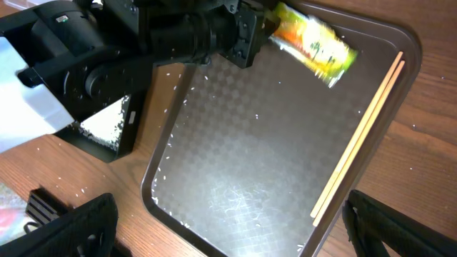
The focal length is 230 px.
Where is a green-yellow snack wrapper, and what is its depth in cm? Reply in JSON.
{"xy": [303, 36], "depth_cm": 31.8}
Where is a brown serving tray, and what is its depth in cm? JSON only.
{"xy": [258, 132], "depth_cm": 35.3}
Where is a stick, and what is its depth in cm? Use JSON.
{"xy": [375, 100], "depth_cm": 29.6}
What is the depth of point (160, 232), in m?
0.426
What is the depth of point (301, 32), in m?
0.318
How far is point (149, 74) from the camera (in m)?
0.210
